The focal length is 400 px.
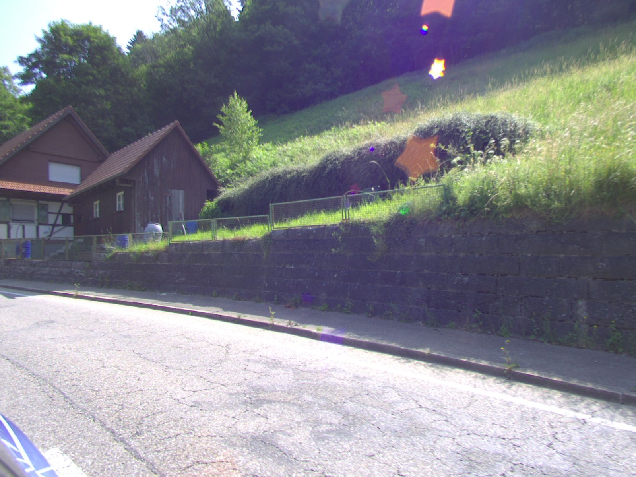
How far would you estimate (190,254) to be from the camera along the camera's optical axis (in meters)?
11.4

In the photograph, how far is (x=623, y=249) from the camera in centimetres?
496

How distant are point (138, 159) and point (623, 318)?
51.6ft

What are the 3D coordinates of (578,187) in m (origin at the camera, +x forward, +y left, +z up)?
(5.49, -3.68, 0.70)

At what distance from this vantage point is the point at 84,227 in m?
23.0

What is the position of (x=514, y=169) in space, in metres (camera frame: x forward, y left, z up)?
(6.86, -3.46, 1.17)

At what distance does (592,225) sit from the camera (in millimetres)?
5226

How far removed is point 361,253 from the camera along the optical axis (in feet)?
25.6

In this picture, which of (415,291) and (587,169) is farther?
(415,291)

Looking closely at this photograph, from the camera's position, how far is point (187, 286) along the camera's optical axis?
36.3ft

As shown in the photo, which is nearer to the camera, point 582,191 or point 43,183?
point 582,191

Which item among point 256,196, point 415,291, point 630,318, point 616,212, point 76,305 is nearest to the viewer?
point 630,318

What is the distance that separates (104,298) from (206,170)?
8.24m

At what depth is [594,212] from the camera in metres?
5.25

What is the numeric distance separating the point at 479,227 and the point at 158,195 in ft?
44.8

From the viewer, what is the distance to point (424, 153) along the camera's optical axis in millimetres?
10615

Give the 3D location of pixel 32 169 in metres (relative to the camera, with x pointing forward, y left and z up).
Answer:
(20.94, 14.79, 3.46)

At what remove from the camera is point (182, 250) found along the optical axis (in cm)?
1162

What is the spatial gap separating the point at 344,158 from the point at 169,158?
8.37 m

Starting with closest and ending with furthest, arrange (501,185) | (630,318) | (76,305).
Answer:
(630,318), (501,185), (76,305)

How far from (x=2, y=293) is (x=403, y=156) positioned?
13567 millimetres

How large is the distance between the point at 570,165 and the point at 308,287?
523 cm

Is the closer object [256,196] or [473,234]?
[473,234]
